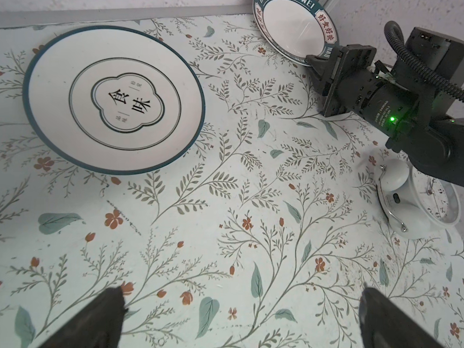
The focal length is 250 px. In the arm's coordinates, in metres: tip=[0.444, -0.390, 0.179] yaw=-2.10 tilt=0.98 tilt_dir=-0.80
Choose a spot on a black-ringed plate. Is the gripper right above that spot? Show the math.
Black-ringed plate: pixel (114, 100)
Where the gripper would land: (169, 296)
Error right in the picture ~ -0.084 m
Error up in the picture ~ 0.187 m
Picture right, in the arm's axes = (cos(yaw), sin(yaw)) = (cos(-2.10), sin(-2.10)) = (-0.505, -0.863)
Picture up, in the arm's axes = (-sin(yaw), cos(yaw)) = (0.863, -0.505)
Move = error right * picture right + error up * picture up = -0.084 * (-0.505, -0.863) + 0.187 * (0.863, -0.505) = (0.204, -0.022) m
Target = tip + move = (0.444, -0.390) + (0.204, -0.022) = (0.648, -0.412) m
Length of the move = sqrt(0.204**2 + (-0.022)**2) = 0.205 m
Lined up (within 0.02 m)? 0.205 >= 0.02, so no
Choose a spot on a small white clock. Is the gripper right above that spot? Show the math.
Small white clock: pixel (420, 203)
Where the gripper would land: (169, 296)
Error right in the picture ~ 0.325 m
Error up in the picture ~ 0.104 m
Picture right, in the arm's axes = (cos(yaw), sin(yaw)) = (cos(-2.10), sin(-2.10)) = (-0.505, -0.863)
Picture up, in the arm's axes = (-sin(yaw), cos(yaw)) = (0.863, -0.505)
Move = error right * picture right + error up * picture up = 0.325 * (-0.505, -0.863) + 0.104 * (0.863, -0.505) = (-0.074, -0.333) m
Target = tip + move = (0.444, -0.390) + (-0.074, -0.333) = (0.370, -0.723) m
Length of the move = sqrt((-0.074)**2 + (-0.333)**2) = 0.341 m
Lined up (within 0.02 m)? 0.341 >= 0.02, so no
